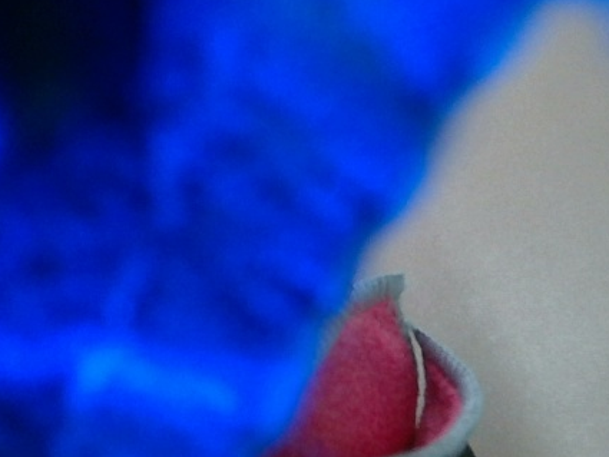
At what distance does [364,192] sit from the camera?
0.228 m

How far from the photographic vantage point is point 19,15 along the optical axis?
0.109 m

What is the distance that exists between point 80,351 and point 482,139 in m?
0.282

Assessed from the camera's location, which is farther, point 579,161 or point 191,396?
point 579,161

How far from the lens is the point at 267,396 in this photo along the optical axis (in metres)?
0.127

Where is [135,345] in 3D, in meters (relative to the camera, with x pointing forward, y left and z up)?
(0.121, 0.037, -0.026)

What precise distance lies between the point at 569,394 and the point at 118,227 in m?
0.233

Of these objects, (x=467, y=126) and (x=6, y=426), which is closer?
(x=6, y=426)

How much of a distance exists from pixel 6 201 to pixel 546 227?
0.891 feet

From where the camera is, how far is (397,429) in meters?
0.136

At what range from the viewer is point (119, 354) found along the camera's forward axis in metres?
0.120

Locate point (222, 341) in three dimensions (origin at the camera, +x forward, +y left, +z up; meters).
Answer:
(0.128, 0.019, -0.026)

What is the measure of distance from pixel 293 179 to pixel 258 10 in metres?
0.042

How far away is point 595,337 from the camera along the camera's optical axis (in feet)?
0.894

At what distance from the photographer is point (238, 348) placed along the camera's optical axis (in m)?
0.130

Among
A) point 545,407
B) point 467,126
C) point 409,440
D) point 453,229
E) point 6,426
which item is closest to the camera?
point 6,426

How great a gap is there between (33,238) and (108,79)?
38mm

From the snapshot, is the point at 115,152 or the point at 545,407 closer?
the point at 115,152

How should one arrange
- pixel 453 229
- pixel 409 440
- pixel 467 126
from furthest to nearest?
1. pixel 467 126
2. pixel 453 229
3. pixel 409 440

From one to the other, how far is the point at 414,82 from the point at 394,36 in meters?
0.046

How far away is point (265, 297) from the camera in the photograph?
13.9cm

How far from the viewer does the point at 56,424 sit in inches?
4.50

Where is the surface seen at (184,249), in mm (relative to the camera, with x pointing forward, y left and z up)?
(129, 28, -5)
